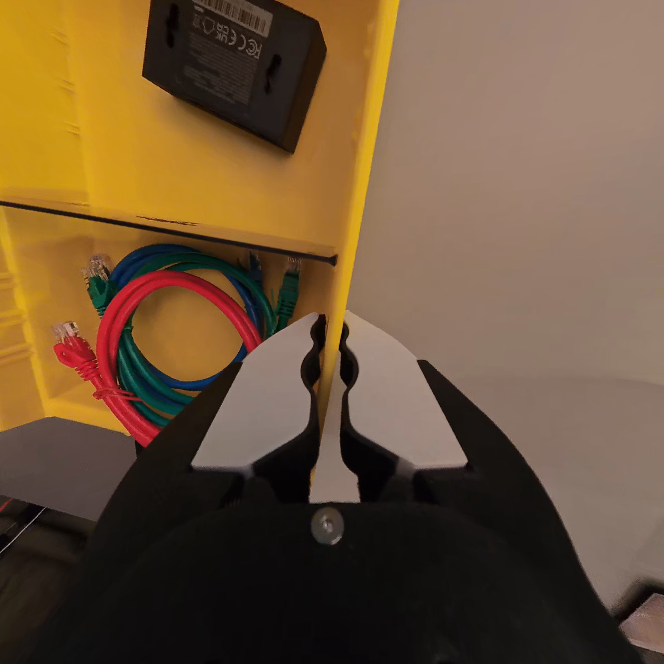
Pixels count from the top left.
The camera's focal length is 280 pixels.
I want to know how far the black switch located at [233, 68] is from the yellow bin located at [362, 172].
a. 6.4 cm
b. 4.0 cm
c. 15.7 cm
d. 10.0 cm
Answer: d
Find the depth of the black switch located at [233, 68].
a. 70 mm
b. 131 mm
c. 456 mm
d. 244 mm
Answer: b
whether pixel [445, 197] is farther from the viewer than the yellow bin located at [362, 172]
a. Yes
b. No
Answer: a
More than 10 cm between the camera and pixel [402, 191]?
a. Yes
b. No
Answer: a
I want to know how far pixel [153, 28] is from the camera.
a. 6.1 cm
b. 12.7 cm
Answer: b
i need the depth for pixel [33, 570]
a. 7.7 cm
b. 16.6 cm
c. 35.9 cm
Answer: c
